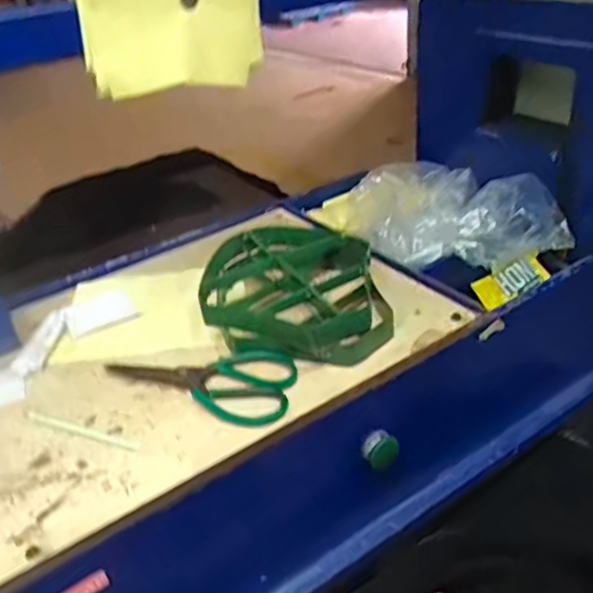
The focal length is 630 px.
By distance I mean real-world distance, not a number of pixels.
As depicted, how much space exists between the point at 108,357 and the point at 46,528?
0.781ft

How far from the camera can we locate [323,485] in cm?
67.1

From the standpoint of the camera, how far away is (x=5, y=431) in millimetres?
634

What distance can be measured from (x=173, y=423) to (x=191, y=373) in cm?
6.4

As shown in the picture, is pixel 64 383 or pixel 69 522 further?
pixel 64 383

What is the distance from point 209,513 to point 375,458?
18.1 centimetres

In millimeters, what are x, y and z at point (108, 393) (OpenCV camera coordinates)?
(-201, 104, 673)

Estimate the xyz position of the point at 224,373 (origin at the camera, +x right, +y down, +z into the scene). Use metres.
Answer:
(-0.077, 0.083, 0.675)

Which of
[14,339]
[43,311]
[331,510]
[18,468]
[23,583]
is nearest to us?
[23,583]

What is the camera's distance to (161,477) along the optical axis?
0.567 meters

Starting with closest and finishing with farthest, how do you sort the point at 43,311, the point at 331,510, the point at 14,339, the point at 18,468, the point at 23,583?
the point at 23,583
the point at 18,468
the point at 331,510
the point at 14,339
the point at 43,311

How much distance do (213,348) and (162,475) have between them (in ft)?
0.625

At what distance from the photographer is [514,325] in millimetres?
1077

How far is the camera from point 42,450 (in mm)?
606

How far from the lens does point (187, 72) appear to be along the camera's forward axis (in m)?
0.831

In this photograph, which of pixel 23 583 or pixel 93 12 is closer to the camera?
pixel 23 583

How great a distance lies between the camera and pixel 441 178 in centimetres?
95.7

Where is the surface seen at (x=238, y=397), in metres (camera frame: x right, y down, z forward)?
(-0.061, 0.106, 0.659)

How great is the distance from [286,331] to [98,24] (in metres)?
0.412

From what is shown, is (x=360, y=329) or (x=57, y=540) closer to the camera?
(x=57, y=540)

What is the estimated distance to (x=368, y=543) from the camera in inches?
27.11

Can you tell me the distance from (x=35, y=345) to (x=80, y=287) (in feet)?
0.471

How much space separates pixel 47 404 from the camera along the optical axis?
666mm
